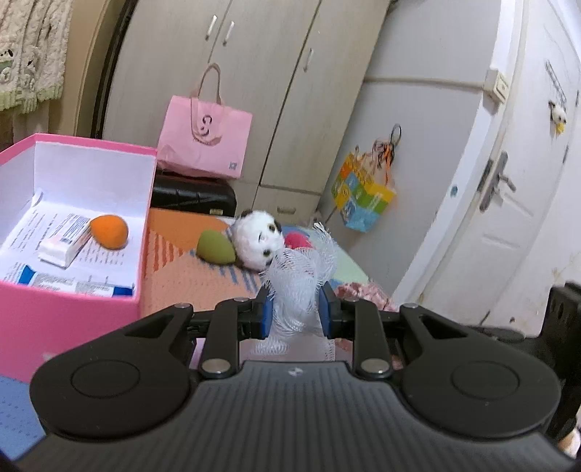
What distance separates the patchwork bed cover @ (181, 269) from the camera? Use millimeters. 308mm.
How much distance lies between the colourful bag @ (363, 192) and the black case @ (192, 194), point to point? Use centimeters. 59.2cm.
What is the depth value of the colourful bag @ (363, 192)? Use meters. 0.938m.
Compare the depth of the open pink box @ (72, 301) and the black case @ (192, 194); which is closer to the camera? The open pink box.
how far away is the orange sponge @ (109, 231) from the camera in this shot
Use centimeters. 26.9cm.
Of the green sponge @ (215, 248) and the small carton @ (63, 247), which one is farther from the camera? The green sponge.
